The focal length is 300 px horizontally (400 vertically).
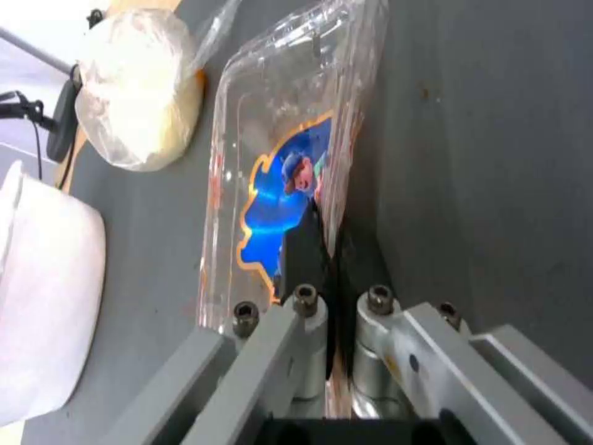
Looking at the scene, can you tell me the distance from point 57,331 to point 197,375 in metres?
0.335

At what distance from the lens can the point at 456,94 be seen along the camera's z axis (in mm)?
122

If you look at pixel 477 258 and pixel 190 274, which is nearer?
pixel 477 258

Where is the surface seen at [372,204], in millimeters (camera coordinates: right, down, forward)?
(34, -7, 138)

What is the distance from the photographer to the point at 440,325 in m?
0.074

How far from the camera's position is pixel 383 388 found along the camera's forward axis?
0.092 metres

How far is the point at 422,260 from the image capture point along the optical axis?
0.120m

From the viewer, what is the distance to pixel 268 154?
0.564ft

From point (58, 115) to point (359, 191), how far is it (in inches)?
32.90

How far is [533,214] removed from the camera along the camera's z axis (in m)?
0.100

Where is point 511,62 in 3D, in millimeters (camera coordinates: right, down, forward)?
(80, -45, 111)

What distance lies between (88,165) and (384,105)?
503 millimetres

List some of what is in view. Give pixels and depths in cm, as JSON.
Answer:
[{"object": "blue-and-orange sticker", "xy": [275, 210], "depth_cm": 16.1}]

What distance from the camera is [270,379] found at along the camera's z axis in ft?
0.216

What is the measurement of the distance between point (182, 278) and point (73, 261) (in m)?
0.183

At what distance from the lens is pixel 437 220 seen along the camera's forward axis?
119mm

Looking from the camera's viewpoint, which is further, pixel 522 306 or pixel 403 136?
pixel 403 136

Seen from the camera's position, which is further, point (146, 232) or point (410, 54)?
point (146, 232)
